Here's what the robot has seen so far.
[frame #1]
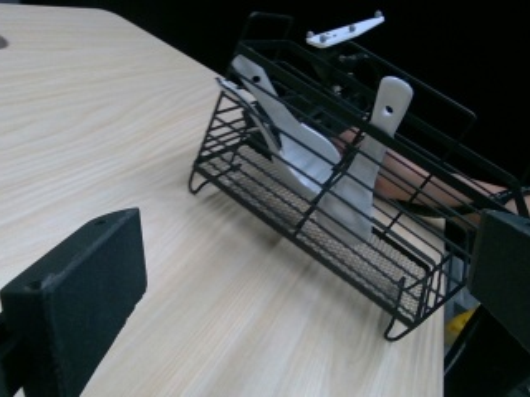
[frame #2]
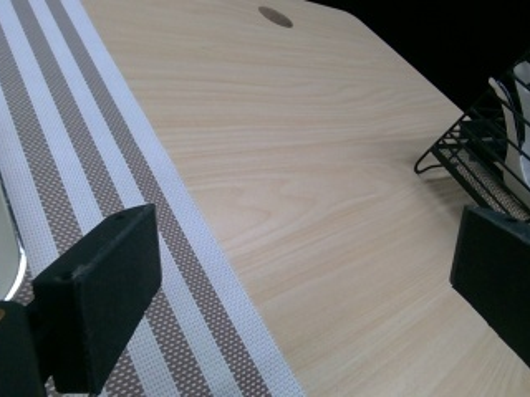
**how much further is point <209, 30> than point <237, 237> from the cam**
158 millimeters

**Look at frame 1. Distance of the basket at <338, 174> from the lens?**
231 millimeters

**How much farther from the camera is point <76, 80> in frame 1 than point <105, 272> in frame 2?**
302 millimeters

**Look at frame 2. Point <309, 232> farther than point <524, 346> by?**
152 millimeters

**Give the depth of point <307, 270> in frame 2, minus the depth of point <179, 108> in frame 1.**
-206 millimeters

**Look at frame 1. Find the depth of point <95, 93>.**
367 millimeters

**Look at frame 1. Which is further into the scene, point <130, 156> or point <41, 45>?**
Point <41, 45>

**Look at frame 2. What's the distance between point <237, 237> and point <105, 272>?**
133 millimeters

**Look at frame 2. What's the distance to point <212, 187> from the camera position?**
218 millimeters

